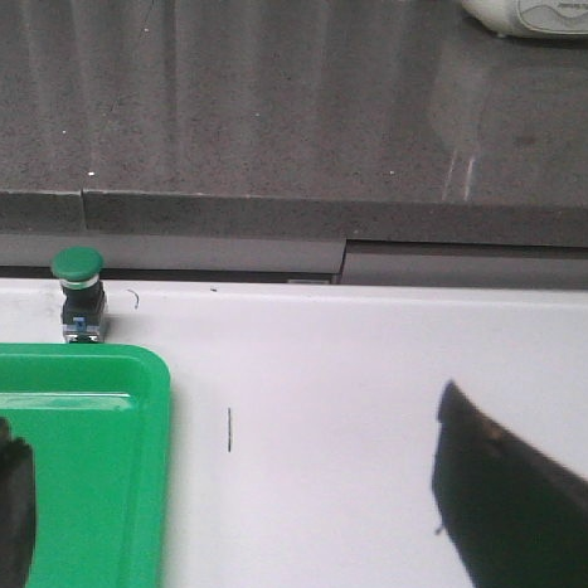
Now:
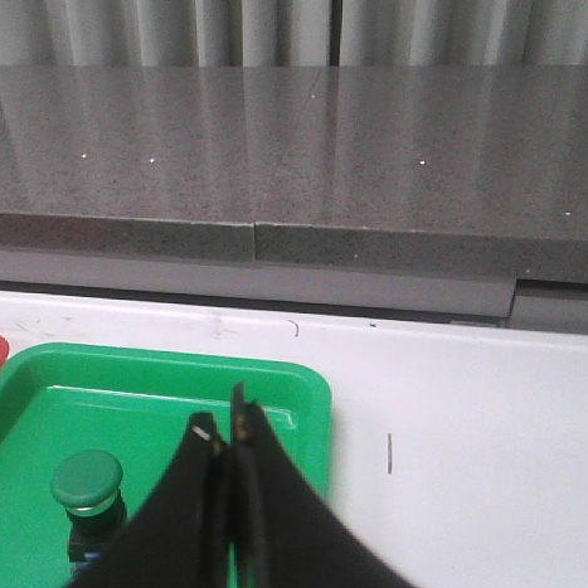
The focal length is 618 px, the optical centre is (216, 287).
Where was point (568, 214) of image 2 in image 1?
[392, 173]
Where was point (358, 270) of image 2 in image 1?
[195, 235]
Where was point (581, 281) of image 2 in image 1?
[403, 239]
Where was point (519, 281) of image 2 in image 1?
[348, 241]
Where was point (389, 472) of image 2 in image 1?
[229, 450]
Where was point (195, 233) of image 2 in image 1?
[15, 202]
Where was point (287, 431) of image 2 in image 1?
[125, 417]
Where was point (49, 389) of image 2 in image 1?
out of view
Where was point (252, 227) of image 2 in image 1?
[79, 195]
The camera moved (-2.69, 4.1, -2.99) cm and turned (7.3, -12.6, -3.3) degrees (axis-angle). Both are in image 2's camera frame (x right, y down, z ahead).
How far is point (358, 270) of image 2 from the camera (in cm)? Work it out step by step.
Same point in image 1: (195, 235)
Lens distortion: small
Without the rotation = (195, 235) rotated by (-7.3, 12.6, 3.3) degrees = (333, 317)
Shift in y = 317 - 270 = 47 px
Pixels from centre = 317 - 287 = 30 px
Depth = (focal length × move down - pixels from centre × move ahead) / shift = (618 × 4.1 - 30 × (-2.99)) / 47 = (2533.8 - (-89.7)) / 47 = 2623.5 / 47 = 55.8 cm
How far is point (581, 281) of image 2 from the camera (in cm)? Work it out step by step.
Same point in image 1: (403, 239)
Lens distortion: small
Without the rotation = (403, 239) rotated by (-7.3, 12.6, 3.3) degrees = (565, 333)
Shift in y = 333 - 281 = 52 px
Pixels from centre = 333 - 287 = 46 px
Depth = (focal length × move down - pixels from centre × move ahead) / shift = (618 × 4.1 - 46 × (-2.99)) / 52 = (2533.8 - (-137.54)) / 52 = 2671.34 / 52 = 51.4 cm
